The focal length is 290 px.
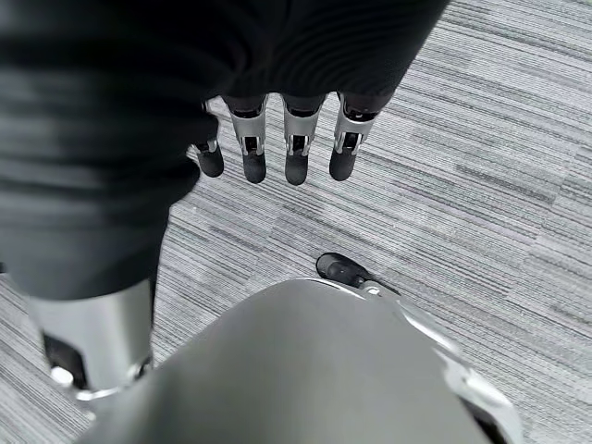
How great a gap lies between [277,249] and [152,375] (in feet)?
1.76

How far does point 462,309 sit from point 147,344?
604 mm

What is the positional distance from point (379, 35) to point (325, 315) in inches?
4.37

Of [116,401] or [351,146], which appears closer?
[116,401]

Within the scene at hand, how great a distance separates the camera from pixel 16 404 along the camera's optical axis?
81.1 cm

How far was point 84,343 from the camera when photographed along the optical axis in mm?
63

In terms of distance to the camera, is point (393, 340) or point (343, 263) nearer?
point (393, 340)

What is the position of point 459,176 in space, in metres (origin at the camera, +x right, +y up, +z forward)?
(0.333, 0.113, 0.548)

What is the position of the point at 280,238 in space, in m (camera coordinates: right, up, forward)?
(-0.001, -0.003, 0.625)

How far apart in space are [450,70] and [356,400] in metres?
0.66

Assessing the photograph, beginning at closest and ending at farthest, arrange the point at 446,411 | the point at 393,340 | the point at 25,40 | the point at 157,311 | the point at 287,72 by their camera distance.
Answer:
the point at 25,40
the point at 287,72
the point at 446,411
the point at 393,340
the point at 157,311

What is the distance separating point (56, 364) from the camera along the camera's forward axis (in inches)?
2.67

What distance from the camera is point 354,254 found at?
58.8 cm

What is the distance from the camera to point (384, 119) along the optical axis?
0.58 m

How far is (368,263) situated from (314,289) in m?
0.45

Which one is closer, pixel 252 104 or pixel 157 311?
pixel 252 104

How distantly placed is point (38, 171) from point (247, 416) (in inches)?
3.08

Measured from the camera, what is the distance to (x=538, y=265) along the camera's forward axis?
517 millimetres

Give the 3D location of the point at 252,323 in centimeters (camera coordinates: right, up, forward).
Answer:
(-1.2, -3.6, 12.2)

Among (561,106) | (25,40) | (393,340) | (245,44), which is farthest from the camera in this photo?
(561,106)

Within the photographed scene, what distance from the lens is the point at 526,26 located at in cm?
52.6

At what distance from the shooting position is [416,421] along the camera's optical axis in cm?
10.4

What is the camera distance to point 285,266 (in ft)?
2.04
